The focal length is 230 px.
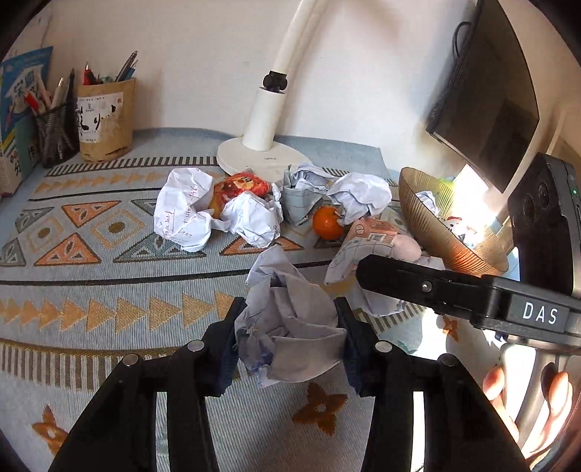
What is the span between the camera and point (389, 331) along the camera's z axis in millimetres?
187

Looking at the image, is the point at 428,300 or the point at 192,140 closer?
the point at 428,300

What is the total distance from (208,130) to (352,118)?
300 mm

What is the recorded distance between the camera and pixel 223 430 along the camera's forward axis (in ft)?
0.313

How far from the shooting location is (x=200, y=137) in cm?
34.8

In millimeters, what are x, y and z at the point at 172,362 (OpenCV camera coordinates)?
(-40, 43, 61)

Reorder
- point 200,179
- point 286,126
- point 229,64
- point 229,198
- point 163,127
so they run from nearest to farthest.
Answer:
point 200,179
point 229,198
point 229,64
point 163,127
point 286,126

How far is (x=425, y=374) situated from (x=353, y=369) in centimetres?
2.8

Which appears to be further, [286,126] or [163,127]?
[286,126]

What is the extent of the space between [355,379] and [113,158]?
0.370 metres

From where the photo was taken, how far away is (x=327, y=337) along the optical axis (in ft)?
0.283

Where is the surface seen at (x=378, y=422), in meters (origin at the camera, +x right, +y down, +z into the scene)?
(0.023, 0.047, 0.040)

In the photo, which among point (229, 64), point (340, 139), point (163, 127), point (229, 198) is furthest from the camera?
point (340, 139)

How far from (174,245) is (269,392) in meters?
0.145

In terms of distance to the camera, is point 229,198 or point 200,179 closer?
point 200,179

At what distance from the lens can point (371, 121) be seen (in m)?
0.455

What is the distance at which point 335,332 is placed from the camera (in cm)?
8.8

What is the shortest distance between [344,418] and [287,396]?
46 mm

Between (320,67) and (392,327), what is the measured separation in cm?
42.7

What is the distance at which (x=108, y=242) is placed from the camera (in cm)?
15.9

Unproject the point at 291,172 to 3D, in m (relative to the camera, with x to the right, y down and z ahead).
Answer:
(0.001, -0.067, 0.235)

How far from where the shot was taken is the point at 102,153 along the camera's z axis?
224 mm

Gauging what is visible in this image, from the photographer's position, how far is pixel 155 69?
9.50 inches
